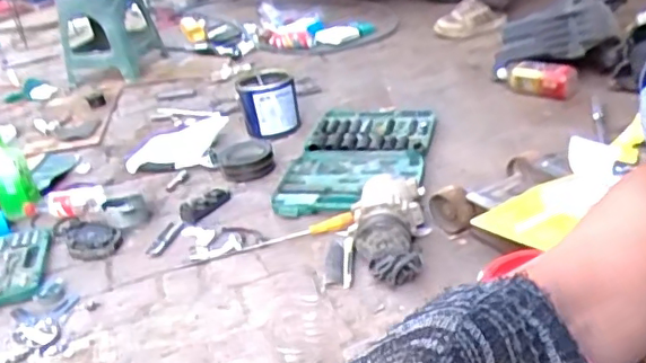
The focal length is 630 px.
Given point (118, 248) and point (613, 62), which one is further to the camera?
point (613, 62)

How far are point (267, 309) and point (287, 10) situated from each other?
1.352 m

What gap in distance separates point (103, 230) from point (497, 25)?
4.961ft

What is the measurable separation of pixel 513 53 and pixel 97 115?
1.170 metres

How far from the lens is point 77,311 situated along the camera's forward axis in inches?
44.42

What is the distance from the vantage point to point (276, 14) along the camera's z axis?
2.169m

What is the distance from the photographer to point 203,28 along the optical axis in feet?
7.227

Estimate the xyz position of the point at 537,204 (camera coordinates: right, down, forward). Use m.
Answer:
(0.369, 0.040, 1.094)

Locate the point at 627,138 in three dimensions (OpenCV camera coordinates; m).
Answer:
(0.683, -0.098, 1.425)

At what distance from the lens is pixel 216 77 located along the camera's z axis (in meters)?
1.909

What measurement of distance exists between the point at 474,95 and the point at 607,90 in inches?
13.52

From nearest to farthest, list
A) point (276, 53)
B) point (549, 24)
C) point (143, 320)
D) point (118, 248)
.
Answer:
point (143, 320) < point (118, 248) < point (549, 24) < point (276, 53)

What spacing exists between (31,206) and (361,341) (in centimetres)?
80.7

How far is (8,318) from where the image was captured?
1.131 metres

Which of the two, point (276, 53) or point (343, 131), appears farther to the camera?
point (276, 53)

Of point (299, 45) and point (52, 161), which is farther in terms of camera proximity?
point (299, 45)

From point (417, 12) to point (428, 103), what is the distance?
0.648 m

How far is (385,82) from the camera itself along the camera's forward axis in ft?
6.175

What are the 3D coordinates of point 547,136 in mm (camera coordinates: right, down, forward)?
(554, -110, 1569)

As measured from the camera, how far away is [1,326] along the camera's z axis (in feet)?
3.657

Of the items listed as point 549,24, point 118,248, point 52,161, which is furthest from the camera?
point 549,24

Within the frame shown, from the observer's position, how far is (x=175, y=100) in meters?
1.803

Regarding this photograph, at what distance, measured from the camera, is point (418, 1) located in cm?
232.6
